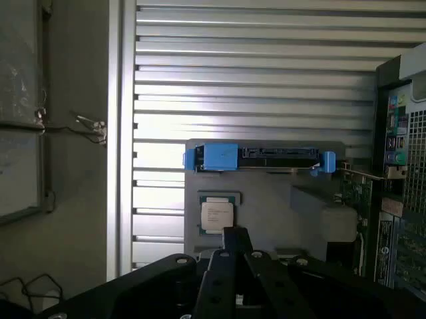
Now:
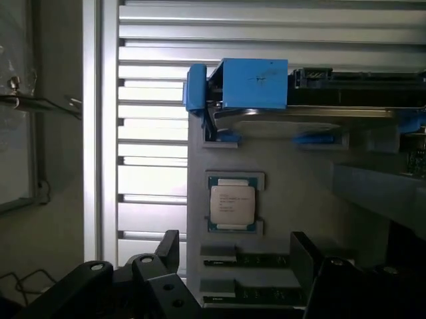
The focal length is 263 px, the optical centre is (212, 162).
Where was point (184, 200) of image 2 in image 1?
[182, 212]
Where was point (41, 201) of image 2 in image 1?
[47, 209]
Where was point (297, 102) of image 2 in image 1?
[243, 165]
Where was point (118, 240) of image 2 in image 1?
[132, 242]
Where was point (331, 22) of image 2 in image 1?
[288, 83]
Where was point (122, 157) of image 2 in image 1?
[136, 181]
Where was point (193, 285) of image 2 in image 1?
hidden
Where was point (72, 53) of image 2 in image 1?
[78, 73]
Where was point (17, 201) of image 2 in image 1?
[26, 210]
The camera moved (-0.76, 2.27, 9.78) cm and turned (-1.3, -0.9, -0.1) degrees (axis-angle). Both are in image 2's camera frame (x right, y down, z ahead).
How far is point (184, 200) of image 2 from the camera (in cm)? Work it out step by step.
Same point in image 1: (182, 212)
Lens distortion: small
Corrected for the turn = (182, 212) rotated by (1.3, 0.9, 0.1) degrees = (186, 206)
Disparity in y = 206 - 200 = 6 px, too small to triangulate
Depth ≈ 27.3 cm
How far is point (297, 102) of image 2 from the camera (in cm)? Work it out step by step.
Same point in image 1: (243, 165)
Lens distortion: small
Corrected for the turn = (243, 165) rotated by (1.3, 0.9, 0.1) degrees = (247, 159)
Disparity in y = 159 - 102 = 57 px
Pixels from centre = 159 - 162 = -3 px
Depth = (focal length * move down - pixels from centre * move ahead) / disparity = (263 * 2.27 - (-3) * 9.78) / 57 = (597.01 - (-29.34)) / 57 = 626.35 / 57 = 11.0 cm
